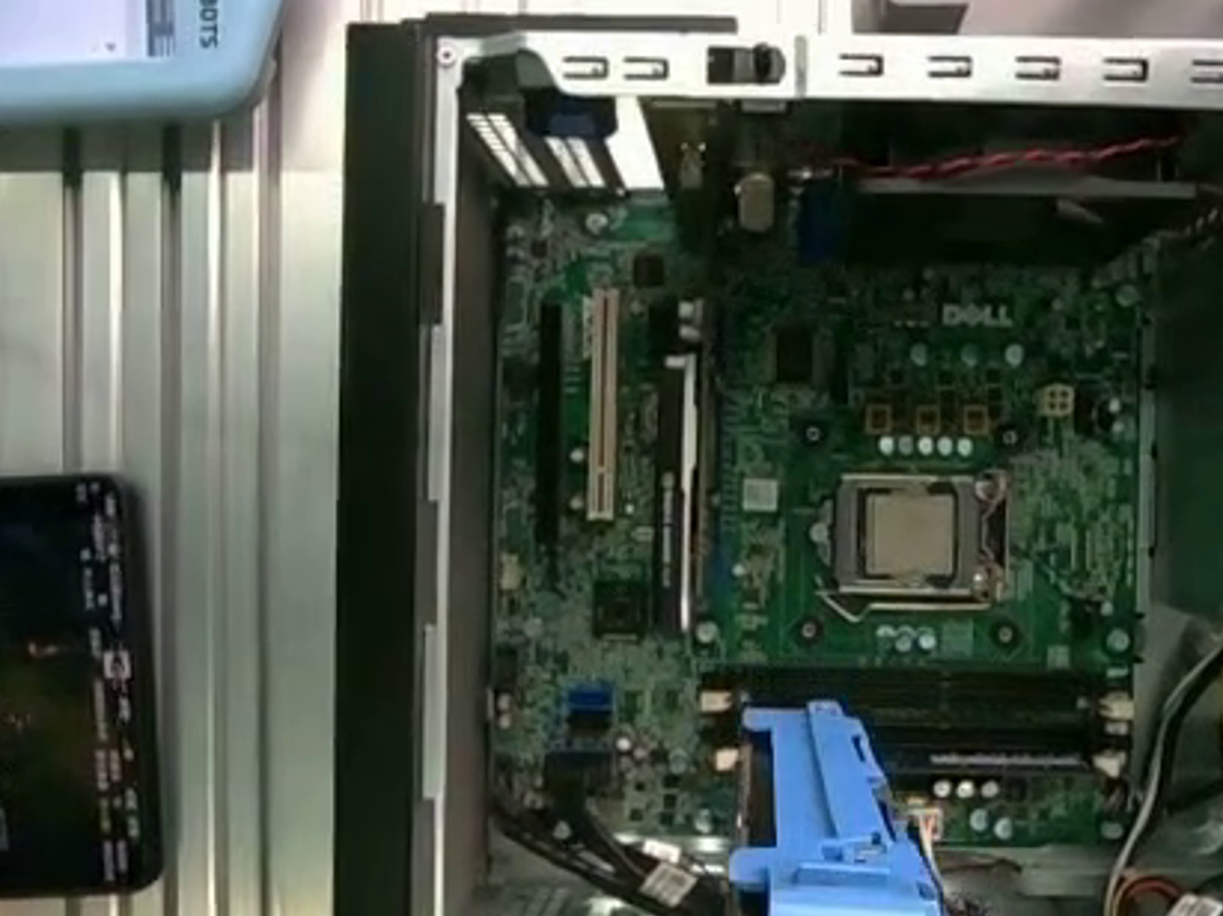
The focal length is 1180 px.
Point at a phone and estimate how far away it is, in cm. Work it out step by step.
Position in the image: (43, 617)
Edges: (33, 480), (60, 893)
Span in the image = √((60 − 33)² + (893 − 480)²) = 414 px
Real span ≈ 16.3 cm
Depth = focal length × real span ÷ span in the image = 1180 × 16.3 ÷ 414 = 46.5 cm
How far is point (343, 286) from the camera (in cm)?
29.2
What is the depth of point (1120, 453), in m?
0.448
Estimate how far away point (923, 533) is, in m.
0.444
